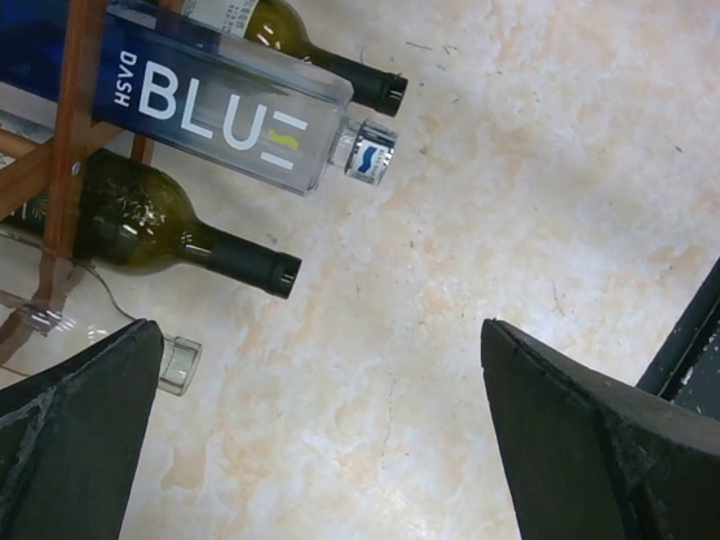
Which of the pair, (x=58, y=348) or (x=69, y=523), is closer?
(x=69, y=523)

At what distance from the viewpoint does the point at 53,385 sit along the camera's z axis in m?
0.09

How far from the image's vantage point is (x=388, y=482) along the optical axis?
43.6 centimetres

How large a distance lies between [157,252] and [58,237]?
6.3 cm

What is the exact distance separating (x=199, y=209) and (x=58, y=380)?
37.1 cm

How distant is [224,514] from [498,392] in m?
0.34

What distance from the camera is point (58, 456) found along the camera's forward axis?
87mm

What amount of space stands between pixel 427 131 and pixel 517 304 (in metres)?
0.17

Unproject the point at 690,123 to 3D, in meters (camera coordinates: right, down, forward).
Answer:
(0.313, -0.139, 0.548)

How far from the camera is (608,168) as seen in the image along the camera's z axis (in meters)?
0.52

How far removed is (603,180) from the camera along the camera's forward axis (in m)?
0.52

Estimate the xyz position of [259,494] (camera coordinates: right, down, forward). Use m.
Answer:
(-0.076, 0.169, 0.417)

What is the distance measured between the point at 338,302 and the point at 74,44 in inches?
10.73

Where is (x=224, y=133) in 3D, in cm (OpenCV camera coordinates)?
(-7.6, -7.6, 30.3)

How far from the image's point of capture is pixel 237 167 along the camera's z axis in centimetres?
31.5

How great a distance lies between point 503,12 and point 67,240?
444 mm

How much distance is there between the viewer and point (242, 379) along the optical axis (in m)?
0.43

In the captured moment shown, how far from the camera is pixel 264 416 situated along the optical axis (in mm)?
429

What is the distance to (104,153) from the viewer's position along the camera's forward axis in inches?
13.69

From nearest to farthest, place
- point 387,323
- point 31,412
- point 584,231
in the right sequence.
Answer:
1. point 31,412
2. point 387,323
3. point 584,231

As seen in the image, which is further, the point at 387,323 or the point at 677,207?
the point at 677,207

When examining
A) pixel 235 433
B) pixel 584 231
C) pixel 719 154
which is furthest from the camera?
pixel 719 154

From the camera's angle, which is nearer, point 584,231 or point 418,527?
point 418,527
